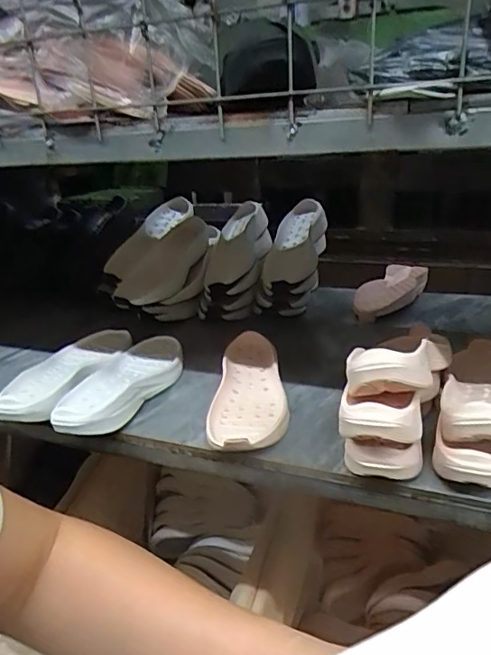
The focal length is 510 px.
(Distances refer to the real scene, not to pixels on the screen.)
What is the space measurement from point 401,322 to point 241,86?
0.628 meters

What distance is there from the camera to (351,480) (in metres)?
0.587

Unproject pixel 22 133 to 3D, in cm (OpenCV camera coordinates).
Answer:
(-25.1, -21.8, 57.3)

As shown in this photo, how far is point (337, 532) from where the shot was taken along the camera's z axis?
1363 millimetres

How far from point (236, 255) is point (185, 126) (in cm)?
62.0

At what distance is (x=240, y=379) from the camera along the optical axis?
0.757 metres

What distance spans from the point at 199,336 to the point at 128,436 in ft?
1.220

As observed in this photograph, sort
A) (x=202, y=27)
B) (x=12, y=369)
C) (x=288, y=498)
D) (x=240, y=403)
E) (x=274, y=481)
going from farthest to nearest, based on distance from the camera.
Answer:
(x=288, y=498) → (x=12, y=369) → (x=240, y=403) → (x=274, y=481) → (x=202, y=27)

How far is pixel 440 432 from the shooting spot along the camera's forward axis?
0.552 meters

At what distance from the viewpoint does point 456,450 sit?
0.530 m

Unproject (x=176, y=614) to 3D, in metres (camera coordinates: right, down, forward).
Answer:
(-0.044, 0.181, 0.322)

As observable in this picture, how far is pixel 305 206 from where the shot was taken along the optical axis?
1168 mm

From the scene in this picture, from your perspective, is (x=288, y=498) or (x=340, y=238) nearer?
(x=288, y=498)

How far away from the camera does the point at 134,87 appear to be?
20.83 inches

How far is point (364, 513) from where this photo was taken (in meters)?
1.330

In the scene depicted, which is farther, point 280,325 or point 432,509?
point 280,325

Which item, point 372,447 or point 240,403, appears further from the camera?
point 240,403

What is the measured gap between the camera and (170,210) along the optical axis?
1.267m

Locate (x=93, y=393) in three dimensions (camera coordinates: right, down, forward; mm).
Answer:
(-222, 97, 747)

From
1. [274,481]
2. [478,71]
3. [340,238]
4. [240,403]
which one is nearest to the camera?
[478,71]

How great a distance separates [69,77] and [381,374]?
1.436ft

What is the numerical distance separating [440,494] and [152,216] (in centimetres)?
96.0

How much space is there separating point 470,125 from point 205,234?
2.740ft
